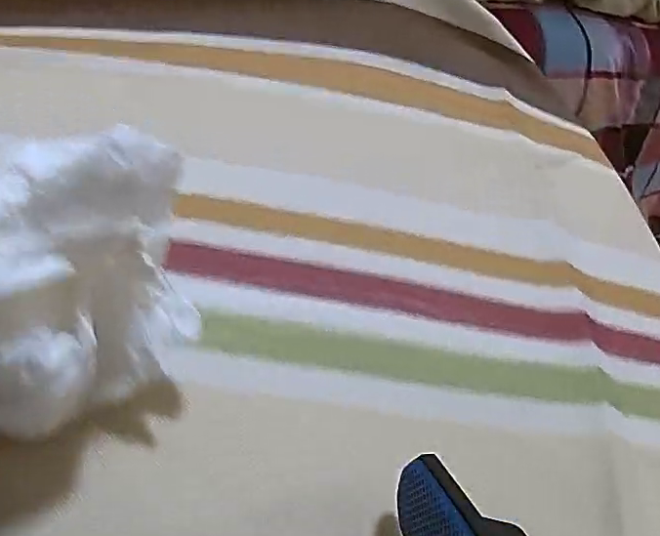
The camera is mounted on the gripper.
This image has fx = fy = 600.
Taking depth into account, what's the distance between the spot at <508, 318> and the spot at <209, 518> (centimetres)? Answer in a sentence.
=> In the real scene, the spot at <508, 318> and the spot at <209, 518> are separated by 10.1 cm, point to point.
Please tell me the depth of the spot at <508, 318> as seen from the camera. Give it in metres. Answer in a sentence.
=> In this image, the depth of the spot at <508, 318> is roughly 0.170 m.
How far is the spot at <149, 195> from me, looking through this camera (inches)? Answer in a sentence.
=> Seen from the camera, the spot at <149, 195> lies at a depth of 4.3 in.
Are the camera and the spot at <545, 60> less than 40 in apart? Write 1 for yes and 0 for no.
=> 1
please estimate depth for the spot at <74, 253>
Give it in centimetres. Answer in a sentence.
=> The spot at <74, 253> has a depth from the camera of 9.6 cm.
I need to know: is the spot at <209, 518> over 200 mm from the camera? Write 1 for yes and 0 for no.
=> 0
